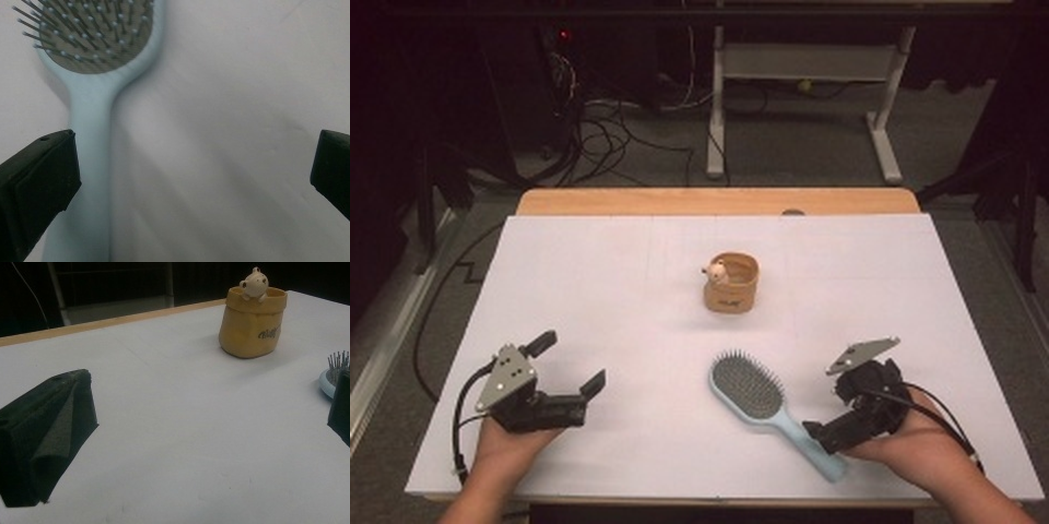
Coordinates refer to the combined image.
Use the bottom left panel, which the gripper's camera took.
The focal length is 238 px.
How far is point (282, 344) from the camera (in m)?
0.48
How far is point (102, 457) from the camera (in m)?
0.24
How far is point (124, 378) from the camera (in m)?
0.36
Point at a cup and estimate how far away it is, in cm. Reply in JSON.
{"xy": [253, 322], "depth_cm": 38.9}
